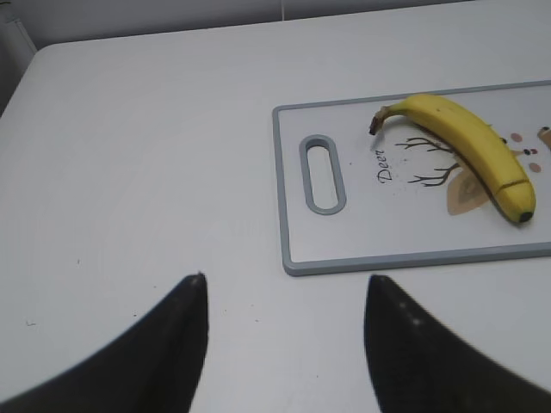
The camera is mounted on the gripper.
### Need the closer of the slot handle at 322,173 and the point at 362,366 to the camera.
The point at 362,366

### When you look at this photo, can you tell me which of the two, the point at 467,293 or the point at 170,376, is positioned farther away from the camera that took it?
The point at 467,293

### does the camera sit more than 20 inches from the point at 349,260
Nope

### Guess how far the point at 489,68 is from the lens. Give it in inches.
Approximately 21.0 inches

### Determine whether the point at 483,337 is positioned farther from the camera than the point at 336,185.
Nope

